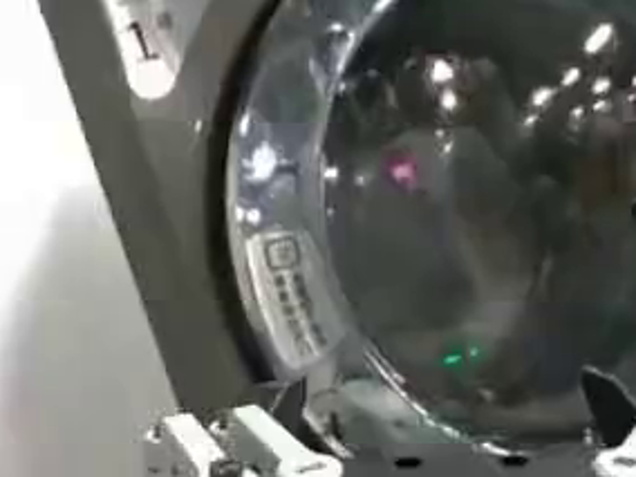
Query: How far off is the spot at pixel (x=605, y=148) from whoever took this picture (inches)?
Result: Approximately 26.8 inches.
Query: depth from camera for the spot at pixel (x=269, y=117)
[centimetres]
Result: Close to 58.8 centimetres.
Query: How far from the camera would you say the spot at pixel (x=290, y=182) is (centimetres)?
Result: Looks like 58.6 centimetres.
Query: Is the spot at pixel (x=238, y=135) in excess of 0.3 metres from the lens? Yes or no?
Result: yes
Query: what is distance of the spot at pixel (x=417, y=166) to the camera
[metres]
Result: 0.655 metres from the camera.
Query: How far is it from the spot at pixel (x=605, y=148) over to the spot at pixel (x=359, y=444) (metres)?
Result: The distance is about 0.363 metres.
